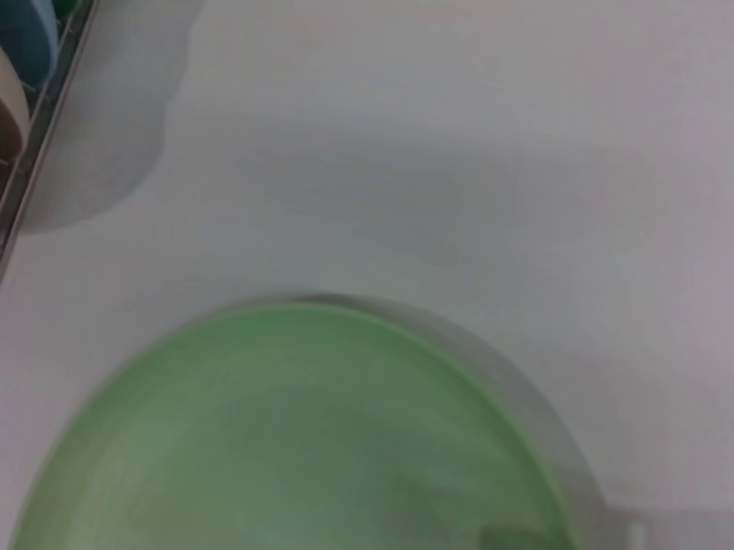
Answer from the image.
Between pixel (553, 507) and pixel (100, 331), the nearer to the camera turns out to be pixel (553, 507).
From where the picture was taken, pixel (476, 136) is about 10.4 inches away.
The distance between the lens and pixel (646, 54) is 10.0 inches.
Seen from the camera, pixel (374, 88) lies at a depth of 11.2 inches.
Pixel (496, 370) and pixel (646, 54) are 5.0 inches apart.
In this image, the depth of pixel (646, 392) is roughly 8.7 inches.
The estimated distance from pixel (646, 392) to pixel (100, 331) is 8.3 inches.
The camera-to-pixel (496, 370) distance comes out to 9.3 inches.
